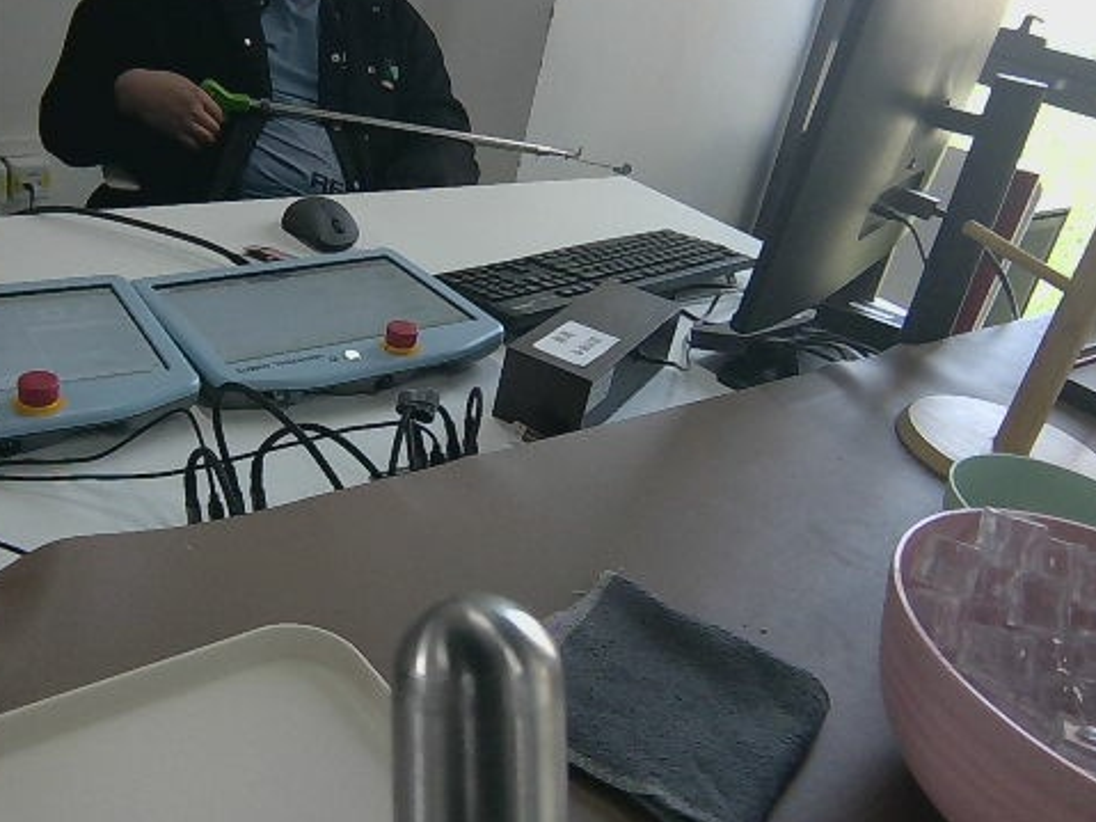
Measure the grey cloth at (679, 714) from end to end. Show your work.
Real size ~ 11.6 cm
Opposite edges: (555, 636), (787, 782)
Apparent size = sqrt((787 - 555)**2 + (782 - 636)**2) = 274 px
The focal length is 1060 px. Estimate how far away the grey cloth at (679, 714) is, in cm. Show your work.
Distance from the camera = focal length * real size / apparent size = 1060 * 11.6 / 274 = 44.9 cm
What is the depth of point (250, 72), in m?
1.657
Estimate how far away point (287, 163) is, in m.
1.678
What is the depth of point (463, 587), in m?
0.545
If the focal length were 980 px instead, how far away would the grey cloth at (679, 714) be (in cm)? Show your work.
Distance from the camera = focal length * real size / apparent size = 980 * 11.6 / 274 = 41.5 cm
